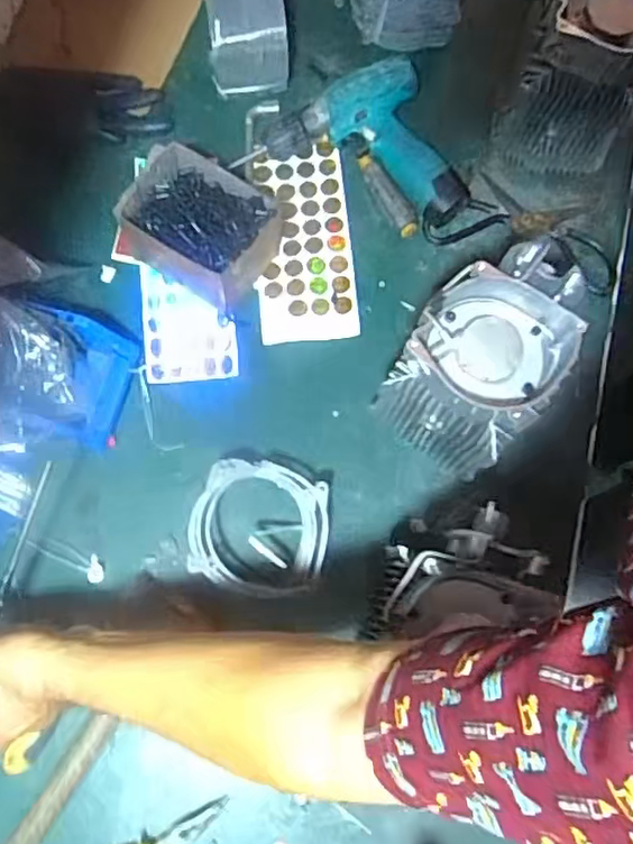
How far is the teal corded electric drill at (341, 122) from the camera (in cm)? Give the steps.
Edges: (229, 166), (449, 166)
True span ~ 25.1 cm
Apparent span = 449 - 229 = 220 px
Focal length ~ 680 px
Depth = focal length * true span / apparent span = 680 * 25.1 / 220 = 77.6 cm
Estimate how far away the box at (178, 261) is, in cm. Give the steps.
Edges: (130, 184), (268, 267)
True span ~ 16.9 cm
Apparent span = sqrt((268 - 130)**2 + (267 - 184)**2) = 161 px
Depth = focal length * true span / apparent span = 680 * 16.9 / 161 = 71.4 cm
